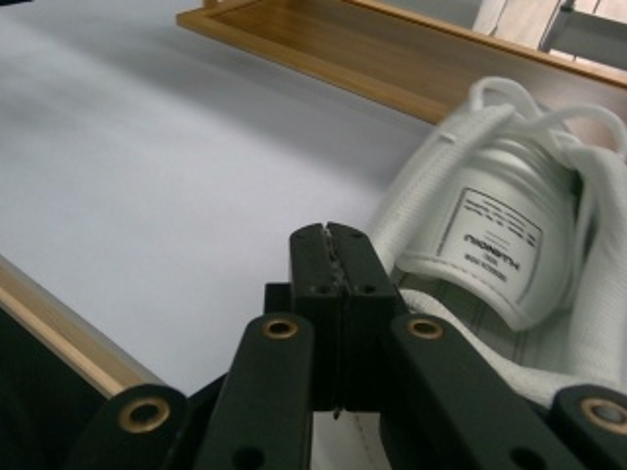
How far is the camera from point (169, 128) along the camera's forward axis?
30.6 cm

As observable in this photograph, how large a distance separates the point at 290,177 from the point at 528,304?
164 millimetres

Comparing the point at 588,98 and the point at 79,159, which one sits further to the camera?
the point at 588,98

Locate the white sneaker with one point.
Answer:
(512, 235)

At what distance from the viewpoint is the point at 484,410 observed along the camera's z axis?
0.06 m

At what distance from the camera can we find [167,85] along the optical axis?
0.35 meters

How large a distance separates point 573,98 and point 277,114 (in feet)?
0.94

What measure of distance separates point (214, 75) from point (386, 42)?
0.653ft

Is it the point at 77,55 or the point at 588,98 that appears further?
the point at 588,98

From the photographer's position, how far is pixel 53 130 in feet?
0.94

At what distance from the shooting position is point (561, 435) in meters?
0.06

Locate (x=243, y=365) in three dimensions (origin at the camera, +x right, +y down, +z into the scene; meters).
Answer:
(-0.010, 0.019, 0.063)

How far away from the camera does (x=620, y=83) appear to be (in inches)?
17.74

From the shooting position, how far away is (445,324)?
75mm

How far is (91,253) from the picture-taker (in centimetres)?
21.8

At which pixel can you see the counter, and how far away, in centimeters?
(120, 177), 26.2 centimeters

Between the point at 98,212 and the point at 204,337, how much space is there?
105mm

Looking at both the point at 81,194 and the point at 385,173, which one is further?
the point at 385,173

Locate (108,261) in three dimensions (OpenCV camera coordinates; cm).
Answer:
(-10.7, 1.4, 21.6)
